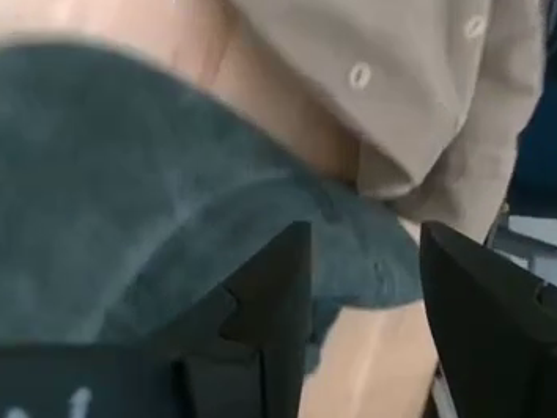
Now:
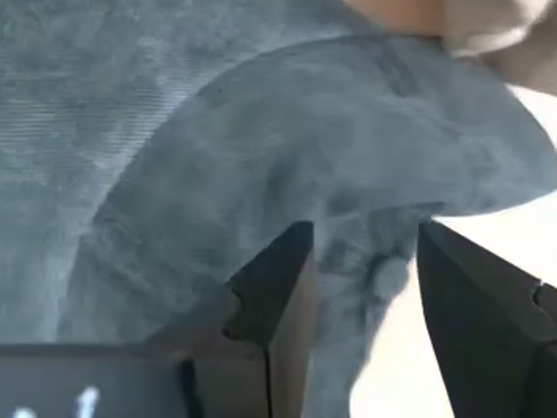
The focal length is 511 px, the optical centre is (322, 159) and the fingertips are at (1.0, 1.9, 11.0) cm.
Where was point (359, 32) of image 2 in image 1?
[303, 175]
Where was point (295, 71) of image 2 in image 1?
[262, 200]
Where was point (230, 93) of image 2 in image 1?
[220, 212]
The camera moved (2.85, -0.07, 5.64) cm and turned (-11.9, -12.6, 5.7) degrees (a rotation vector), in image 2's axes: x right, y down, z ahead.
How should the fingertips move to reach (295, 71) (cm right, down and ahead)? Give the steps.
Match in image 1: (262, 200)
Lens distortion: small
With the camera's turn undone = (262, 200) rotated by (11.9, 12.6, -5.7) degrees = (374, 93)
Shift in x = 374 − 295 = 79 px
Pixels from centre = 374 − 322 = 52 px
Depth = (focal length × move right − pixels from centre × move ahead) / shift = (511 × 2.85 − 52 × 5.64) / 79 = (1456.35 − 293.28) / 79 = 1163.07 / 79 = 14.7 cm
Right of the camera = (x − centre x) × depth / focal length = (295 − 322) × 14.7 / 511 = -0.8 cm
Down from the camera = (y − centre y) × depth / focal length = (71 − 159) × 14.7 / 511 = -2.5 cm
From the fingertips = (right, down, depth) − fingertips = (-0.8, -2.5, 14.7) − (1.0, 1.9, 11.0) = (-1.8, -4.4, 3.7) cm
Would the fingertips close on that exact spot? no
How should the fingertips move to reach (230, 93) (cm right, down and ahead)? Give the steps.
Match in image 1: (220, 212)
Lens distortion: small
With the camera's turn undone = (220, 212) rotated by (11.9, 12.6, -5.7) degrees = (334, 109)
Shift in x = 334 − 230 = 104 px
Pixels from centre = 334 − 322 = 12 px
Depth = (focal length × move right − pixels from centre × move ahead) / shift = (511 × 2.85 − 12 × 5.64) / 104 = (1456.35 − 67.68) / 104 = 1388.67 / 104 = 13.4 cm
Right of the camera = (x − centre x) × depth / focal length = (230 − 322) × 13.4 / 511 = -2.4 cm
Down from the camera = (y − centre y) × depth / focal length = (93 − 159) × 13.4 / 511 = -1.7 cm
From the fingertips = (right, down, depth) − fingertips = (-2.4, -1.7, 13.4) − (1.0, 1.9, 11.0) = (-3.4, -3.6, 2.4) cm
Would the fingertips close on that exact spot? no
